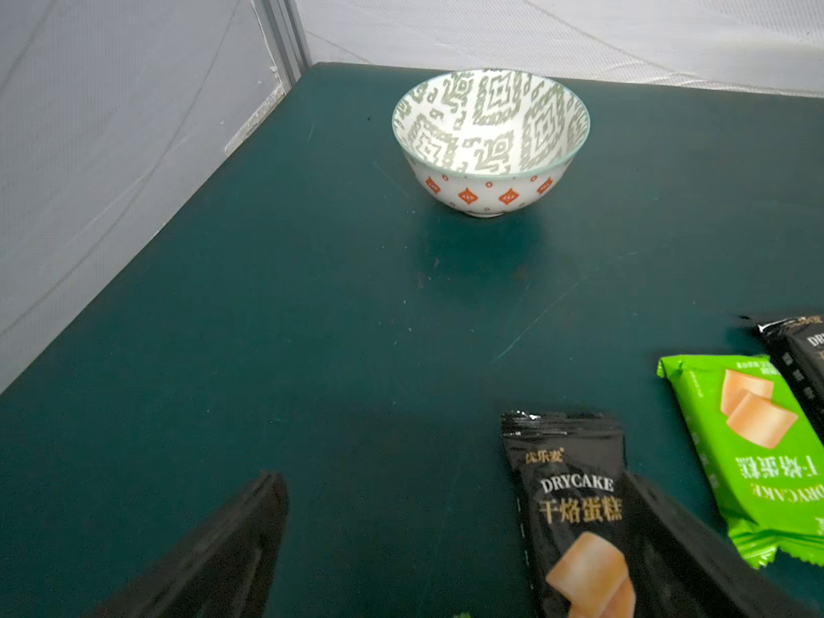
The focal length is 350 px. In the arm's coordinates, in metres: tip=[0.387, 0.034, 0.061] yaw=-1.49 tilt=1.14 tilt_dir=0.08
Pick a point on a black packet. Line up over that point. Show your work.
Black packet: pixel (567, 498)
Spot straight below the gripper: (456, 525)
Offset right in the picture ≈ 0.041 m
Offset up in the picture ≈ 0.006 m
Picture right, in the arm's axes = (cos(yaw), sin(yaw)) = (cos(-1.49), sin(-1.49)) = (0.081, -0.997)
Picture up, in the arm's axes = (-sin(yaw), cos(yaw)) = (0.997, 0.081)
Move = offset right × picture right + offset up × picture up = 0.041 × (0.081, -0.997) + 0.006 × (0.997, 0.081) = (0.009, -0.040) m
Goal = tip + move = (0.387, 0.034) + (0.009, -0.040) = (0.396, -0.006) m
Distance to move = √(0.009² + (-0.040)²) = 0.041 m
Lined up before moving (within 0.02 m)? 0.041 ≥ 0.02, so no
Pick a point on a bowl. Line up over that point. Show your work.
Bowl: pixel (489, 139)
Spot straight below the gripper: (456, 525)
Offset right in the picture ≈ 0.030 m
Offset up in the picture ≈ 0.247 m
Picture right, in the arm's axes = (cos(yaw), sin(yaw)) = (cos(-1.49), sin(-1.49)) = (0.081, -0.997)
Picture up, in the arm's axes = (-sin(yaw), cos(yaw)) = (0.997, 0.081)
Move = offset right × picture right + offset up × picture up = 0.030 × (0.081, -0.997) + 0.247 × (0.997, 0.081) = (0.249, -0.010) m
Goal = tip + move = (0.387, 0.034) + (0.249, -0.010) = (0.636, 0.024) m
Distance to move = √(0.249² + (-0.010)²) = 0.249 m
Lined up before moving (within 0.02 m)? 0.249 ≥ 0.02, so no
